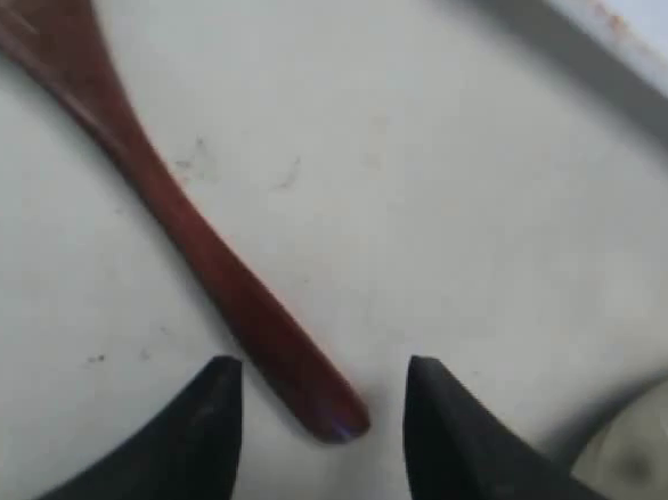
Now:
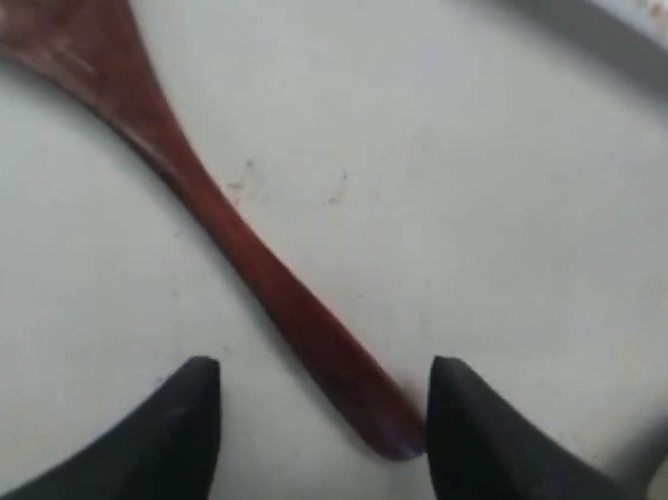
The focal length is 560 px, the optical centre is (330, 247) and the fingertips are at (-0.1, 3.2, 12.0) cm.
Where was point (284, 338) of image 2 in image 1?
[224, 320]
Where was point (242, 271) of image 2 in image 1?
[185, 252]
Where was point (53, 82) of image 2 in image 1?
out of view
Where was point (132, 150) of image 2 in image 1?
[73, 119]
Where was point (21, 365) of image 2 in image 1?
out of view
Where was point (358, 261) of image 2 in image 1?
[304, 247]
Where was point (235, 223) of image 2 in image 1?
[181, 204]
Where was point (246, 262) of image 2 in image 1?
[191, 244]
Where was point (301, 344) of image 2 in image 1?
[242, 327]
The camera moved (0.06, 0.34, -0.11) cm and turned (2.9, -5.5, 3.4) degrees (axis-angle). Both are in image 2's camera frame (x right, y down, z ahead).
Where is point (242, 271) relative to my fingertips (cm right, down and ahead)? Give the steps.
Match in image 1: (185, 252)
Lens distortion: small
With the camera's turn undone = (185, 252) rotated by (-2.9, 5.5, -3.4) degrees = (242, 287)
Disparity in y = 287 - 271 = 16 px
Pixels from centre = 287 - 247 = 40 px
Depth = (focal length * move down - pixels from centre * move ahead) / disparity = (560 * 0.34 - 40 * (-0.11)) / 16 = (190.4 - (-4.4)) / 16 = 194.8 / 16 = 12.2 cm
Right of the camera = (x - centre x) * depth / focal length = (242 - 330) * 12.2 / 560 = -1.9 cm
Down from the camera = (y - centre y) * depth / focal length = (271 - 247) * 12.2 / 560 = 0.5 cm
Offset = (right, down, depth) - fingertips = (-1.9, 0.5, 12.2) - (-0.1, 3.2, 12.0) = (-1.8, -2.7, 0.2) cm
Would closing now pinch that exact spot? no
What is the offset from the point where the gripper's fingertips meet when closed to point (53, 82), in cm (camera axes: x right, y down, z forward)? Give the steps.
Match in image 1: out of view, so can't triangulate
Depth ~ 10.9 cm
Right of the camera = (x - centre x) * depth / focal length = (53 - 330) * 10.9 / 560 = -5.4 cm
Down from the camera = (y - centre y) * depth / focal length = (82 - 247) * 10.9 / 560 = -3.2 cm
Offset = (right, down, depth) - fingertips = (-5.4, -3.2, 10.9) - (-0.1, 3.2, 12.0) = (-5.3, -6.4, -1.1) cm
Would closing now pinch that exact spot? no
